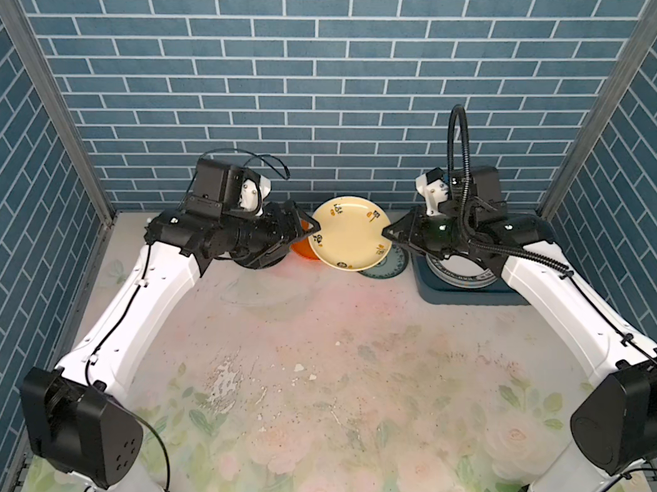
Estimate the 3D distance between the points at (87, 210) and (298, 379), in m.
0.722
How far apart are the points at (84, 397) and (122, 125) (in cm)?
82.9
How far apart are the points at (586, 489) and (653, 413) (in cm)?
13.6
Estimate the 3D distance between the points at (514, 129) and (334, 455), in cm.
83.5
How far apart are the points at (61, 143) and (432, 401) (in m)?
1.011
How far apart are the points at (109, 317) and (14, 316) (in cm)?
54.2
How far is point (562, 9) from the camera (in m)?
0.882
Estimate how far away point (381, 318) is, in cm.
103.7
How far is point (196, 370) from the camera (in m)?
0.954
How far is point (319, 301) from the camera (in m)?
1.072
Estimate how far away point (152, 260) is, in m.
0.531
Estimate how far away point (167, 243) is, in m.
0.547
